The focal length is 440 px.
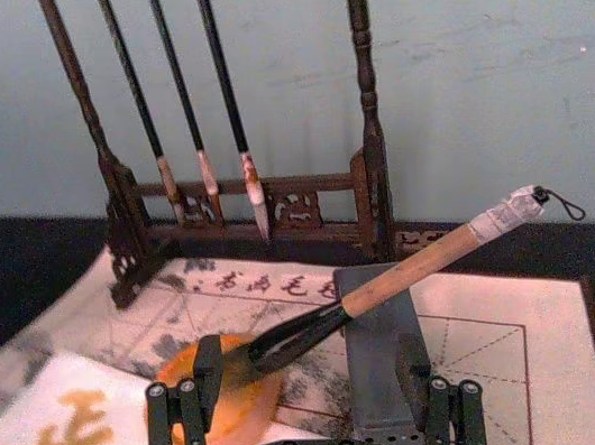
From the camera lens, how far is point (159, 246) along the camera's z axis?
0.48 m

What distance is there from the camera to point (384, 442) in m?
0.20

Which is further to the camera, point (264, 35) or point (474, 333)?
point (264, 35)

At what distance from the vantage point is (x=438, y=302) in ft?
1.15

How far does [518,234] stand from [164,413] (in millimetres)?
370

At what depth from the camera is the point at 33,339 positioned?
16.59 inches

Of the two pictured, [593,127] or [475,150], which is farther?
[475,150]

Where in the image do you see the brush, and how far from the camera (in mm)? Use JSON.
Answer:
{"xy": [382, 294], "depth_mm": 242}

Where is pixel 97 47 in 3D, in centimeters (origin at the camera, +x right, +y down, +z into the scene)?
(-23.3, -20.4, 50.0)

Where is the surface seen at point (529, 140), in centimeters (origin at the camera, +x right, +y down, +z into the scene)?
(20.4, -7.2, 38.8)

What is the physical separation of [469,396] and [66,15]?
560 mm

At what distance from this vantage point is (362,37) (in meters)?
0.28

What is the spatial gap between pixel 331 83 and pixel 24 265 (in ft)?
1.51

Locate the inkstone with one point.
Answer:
(226,392)

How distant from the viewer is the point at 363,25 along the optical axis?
10.94 inches

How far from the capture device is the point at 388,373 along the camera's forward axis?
230 millimetres

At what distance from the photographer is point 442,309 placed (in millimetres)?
342

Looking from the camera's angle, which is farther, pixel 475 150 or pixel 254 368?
pixel 475 150

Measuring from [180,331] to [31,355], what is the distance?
0.468ft
